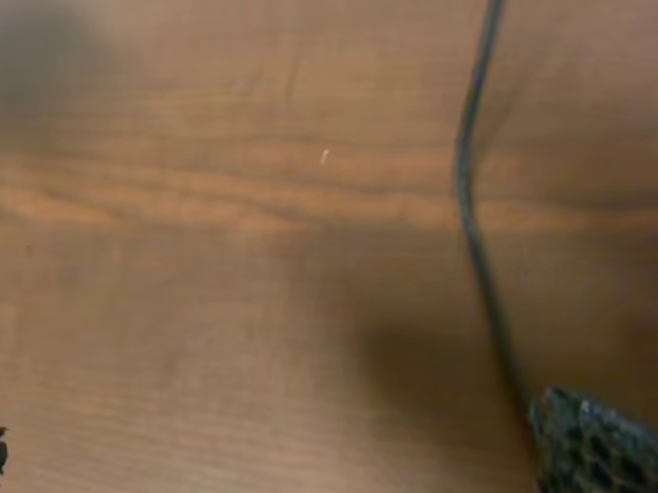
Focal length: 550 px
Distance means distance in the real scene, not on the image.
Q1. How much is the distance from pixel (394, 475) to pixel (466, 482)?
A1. 26mm

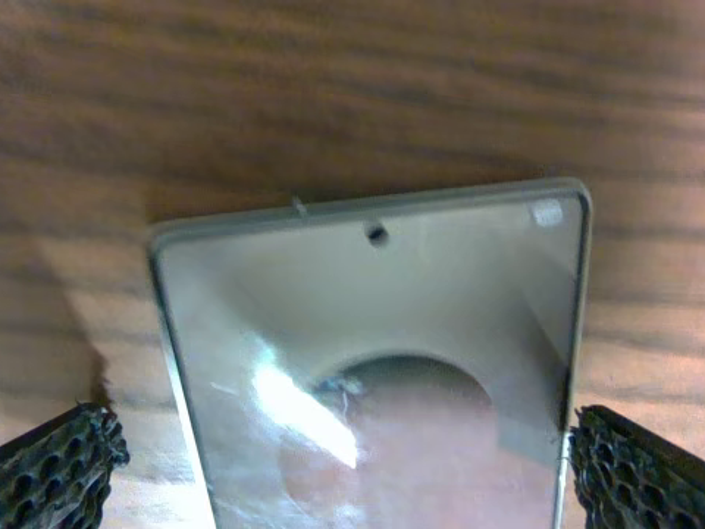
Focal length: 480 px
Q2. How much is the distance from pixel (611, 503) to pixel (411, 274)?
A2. 54mm

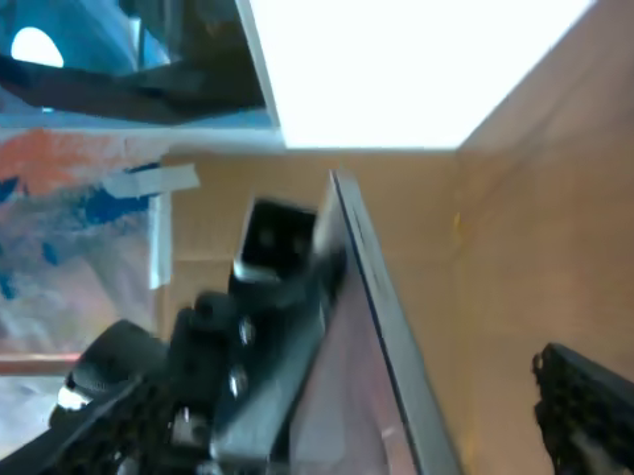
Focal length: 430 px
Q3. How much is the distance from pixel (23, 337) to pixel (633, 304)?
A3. 850mm

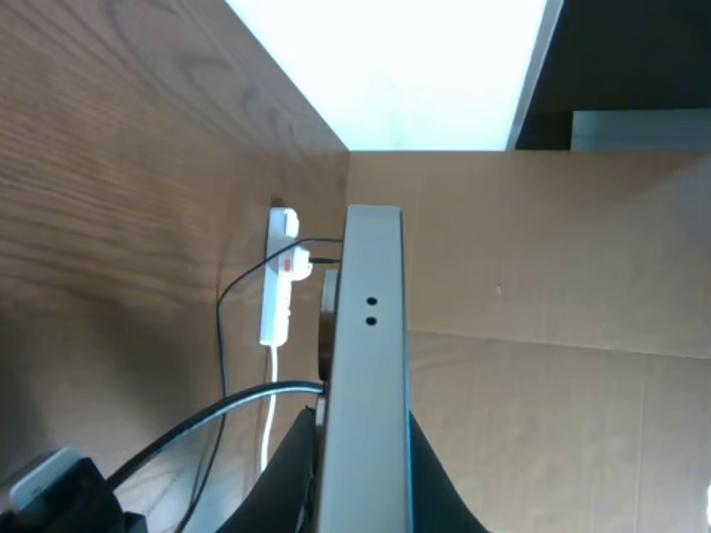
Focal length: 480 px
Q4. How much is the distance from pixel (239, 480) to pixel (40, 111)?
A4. 536mm

